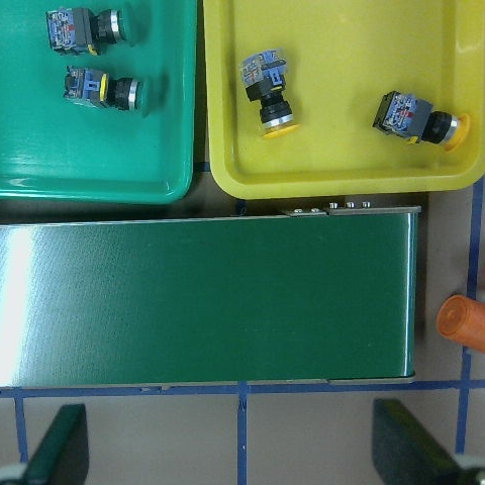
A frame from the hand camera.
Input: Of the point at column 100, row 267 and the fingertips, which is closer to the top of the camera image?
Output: the point at column 100, row 267
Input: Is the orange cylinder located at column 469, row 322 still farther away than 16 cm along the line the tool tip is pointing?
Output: yes
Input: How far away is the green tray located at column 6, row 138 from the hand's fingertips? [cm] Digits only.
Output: 40.1
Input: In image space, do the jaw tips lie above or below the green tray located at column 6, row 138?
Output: below
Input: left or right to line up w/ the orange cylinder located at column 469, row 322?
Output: right
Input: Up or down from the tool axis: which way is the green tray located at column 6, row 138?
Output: up
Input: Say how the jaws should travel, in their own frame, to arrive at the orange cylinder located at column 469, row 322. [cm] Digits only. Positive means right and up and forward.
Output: (25.5, -4.6, 28.7)
